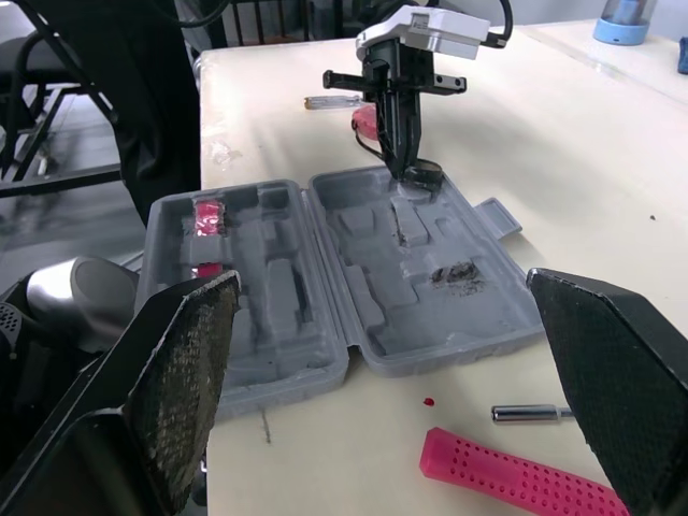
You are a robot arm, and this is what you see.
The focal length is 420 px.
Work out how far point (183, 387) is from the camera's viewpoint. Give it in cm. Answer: 6.9 cm
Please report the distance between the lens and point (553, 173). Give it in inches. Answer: 15.5 in
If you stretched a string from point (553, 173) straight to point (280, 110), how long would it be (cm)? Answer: 31.6 cm
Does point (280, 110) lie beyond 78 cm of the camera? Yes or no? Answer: no
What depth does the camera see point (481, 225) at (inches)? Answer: 12.4 in
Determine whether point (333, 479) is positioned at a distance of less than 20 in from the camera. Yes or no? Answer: yes
